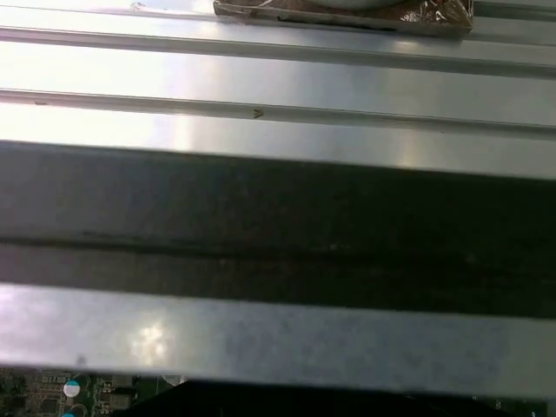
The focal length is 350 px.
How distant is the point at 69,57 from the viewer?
0.213 meters

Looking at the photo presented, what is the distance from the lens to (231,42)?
214 millimetres

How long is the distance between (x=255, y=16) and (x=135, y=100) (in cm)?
9.1

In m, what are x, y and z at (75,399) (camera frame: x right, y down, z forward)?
(-0.099, 0.092, 0.167)

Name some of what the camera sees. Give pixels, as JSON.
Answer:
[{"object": "case wall", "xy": [278, 235]}]

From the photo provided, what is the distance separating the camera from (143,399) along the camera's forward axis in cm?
16.9

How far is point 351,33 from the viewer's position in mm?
215

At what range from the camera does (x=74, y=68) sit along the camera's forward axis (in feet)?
0.696

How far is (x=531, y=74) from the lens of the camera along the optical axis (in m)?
0.216

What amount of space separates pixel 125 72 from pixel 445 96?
0.654 ft

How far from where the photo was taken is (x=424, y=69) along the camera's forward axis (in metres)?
0.216

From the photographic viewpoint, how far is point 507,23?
21.9 cm

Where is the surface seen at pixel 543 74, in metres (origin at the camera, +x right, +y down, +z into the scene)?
(0.169, -0.087, 0.216)

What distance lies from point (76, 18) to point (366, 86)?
0.187 meters
